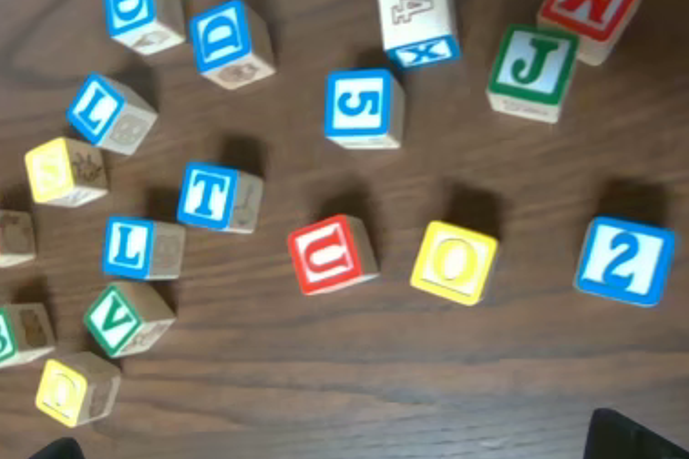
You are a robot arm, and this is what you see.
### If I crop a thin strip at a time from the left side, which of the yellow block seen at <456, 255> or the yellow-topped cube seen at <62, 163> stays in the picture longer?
the yellow block

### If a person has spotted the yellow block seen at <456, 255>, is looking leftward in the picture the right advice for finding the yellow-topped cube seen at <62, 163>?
yes

